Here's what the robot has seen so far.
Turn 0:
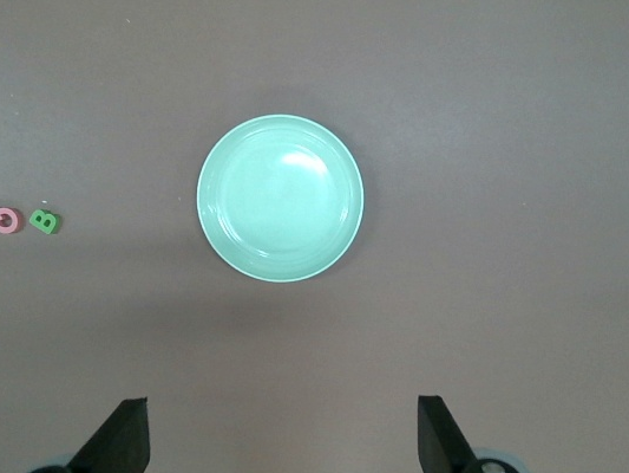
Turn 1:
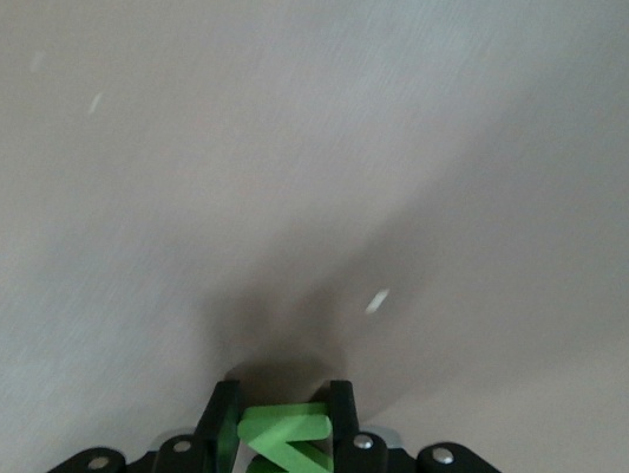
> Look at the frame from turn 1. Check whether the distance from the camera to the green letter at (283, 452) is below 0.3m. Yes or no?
Yes.
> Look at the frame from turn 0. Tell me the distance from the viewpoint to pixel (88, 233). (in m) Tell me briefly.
Depth: 0.578m.
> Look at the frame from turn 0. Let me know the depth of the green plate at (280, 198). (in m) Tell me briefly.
I'd say 0.562m.
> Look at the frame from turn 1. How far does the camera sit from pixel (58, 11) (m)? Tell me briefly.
Looks like 0.141m.
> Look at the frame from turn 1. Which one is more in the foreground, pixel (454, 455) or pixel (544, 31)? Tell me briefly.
Pixel (454, 455), by the look of it.
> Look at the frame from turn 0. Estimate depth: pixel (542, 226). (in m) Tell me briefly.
Close to 0.563m.
